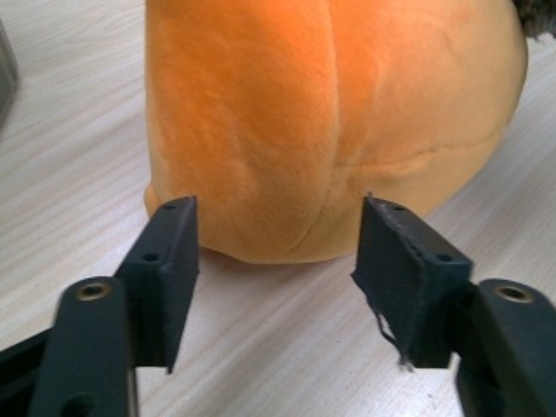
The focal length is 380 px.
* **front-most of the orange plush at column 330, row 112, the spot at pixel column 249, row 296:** the orange plush at column 330, row 112
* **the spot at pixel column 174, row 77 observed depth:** 115 mm
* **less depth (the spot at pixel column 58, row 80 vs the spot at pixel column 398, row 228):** the spot at pixel column 398, row 228
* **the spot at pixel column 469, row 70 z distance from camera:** 129 mm
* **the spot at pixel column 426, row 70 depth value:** 120 mm
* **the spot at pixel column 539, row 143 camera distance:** 230 mm
